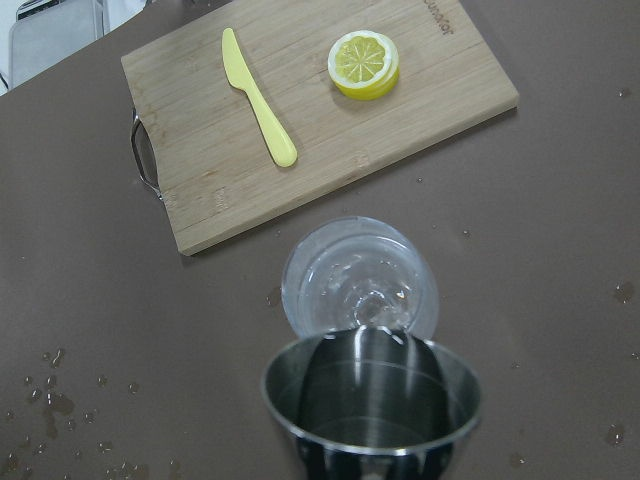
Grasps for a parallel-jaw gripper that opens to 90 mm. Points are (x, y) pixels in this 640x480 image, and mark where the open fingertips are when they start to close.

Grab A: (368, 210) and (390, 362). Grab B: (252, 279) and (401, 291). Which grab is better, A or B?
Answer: A

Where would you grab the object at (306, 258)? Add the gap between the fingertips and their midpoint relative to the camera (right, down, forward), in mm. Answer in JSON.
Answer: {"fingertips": [[366, 213], [368, 354]], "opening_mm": 73, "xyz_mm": [24, 20, 238]}

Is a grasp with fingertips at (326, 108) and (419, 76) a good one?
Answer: No

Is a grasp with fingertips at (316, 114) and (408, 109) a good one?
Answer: No

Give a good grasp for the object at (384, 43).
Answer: [[320, 81], [410, 58]]

